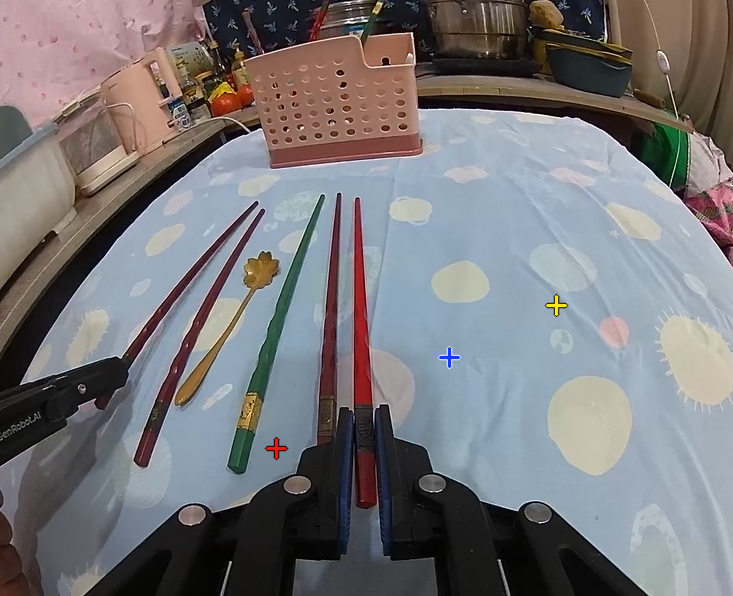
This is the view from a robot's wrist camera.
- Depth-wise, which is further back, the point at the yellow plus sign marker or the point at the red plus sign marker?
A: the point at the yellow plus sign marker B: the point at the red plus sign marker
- A
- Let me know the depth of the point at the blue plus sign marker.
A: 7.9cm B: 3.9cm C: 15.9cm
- C
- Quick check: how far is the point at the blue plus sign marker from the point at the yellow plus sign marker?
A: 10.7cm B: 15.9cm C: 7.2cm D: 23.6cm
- C
